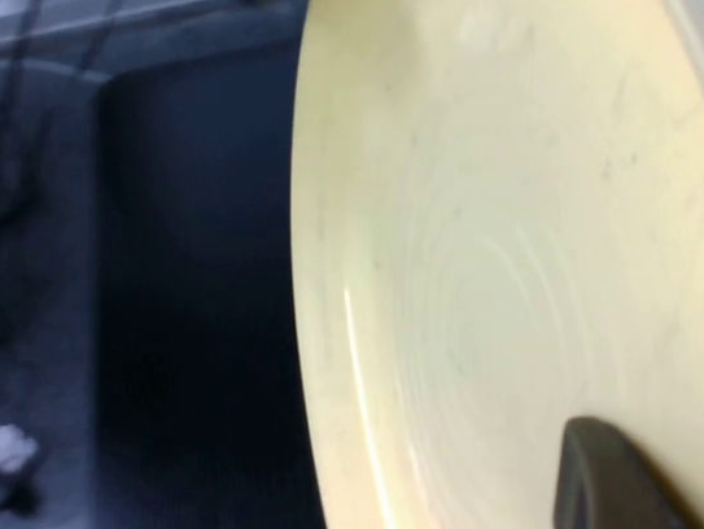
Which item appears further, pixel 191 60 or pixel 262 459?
pixel 191 60

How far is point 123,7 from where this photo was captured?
0.702 metres

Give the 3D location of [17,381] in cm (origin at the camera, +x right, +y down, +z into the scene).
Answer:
(-22.0, 7.7, 52.0)

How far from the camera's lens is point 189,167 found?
0.598 meters

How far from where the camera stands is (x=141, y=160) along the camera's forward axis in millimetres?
607

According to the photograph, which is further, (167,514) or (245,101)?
(245,101)

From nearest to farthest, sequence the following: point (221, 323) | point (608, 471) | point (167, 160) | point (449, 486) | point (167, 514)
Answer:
point (608, 471) → point (449, 486) → point (167, 514) → point (221, 323) → point (167, 160)

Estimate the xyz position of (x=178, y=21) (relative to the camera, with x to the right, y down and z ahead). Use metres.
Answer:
(-0.150, -0.210, 0.683)

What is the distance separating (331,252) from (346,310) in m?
0.018

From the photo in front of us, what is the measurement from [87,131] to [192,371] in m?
0.239

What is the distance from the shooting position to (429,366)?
0.649ft

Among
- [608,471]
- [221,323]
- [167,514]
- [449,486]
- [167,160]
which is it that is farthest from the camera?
[167,160]

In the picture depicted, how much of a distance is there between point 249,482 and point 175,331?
0.118 metres

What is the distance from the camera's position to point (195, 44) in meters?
0.667

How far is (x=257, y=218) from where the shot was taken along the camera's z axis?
0.565m

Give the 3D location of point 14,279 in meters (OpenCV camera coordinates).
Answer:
(-0.240, 0.011, 0.563)

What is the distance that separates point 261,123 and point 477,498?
18.63 inches

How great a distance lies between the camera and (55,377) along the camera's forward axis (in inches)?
20.37

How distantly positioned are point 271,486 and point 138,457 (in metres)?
0.086

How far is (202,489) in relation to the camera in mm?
468

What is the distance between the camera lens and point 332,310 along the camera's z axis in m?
0.238

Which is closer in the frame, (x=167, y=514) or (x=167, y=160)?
(x=167, y=514)

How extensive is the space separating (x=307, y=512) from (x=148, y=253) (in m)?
0.220
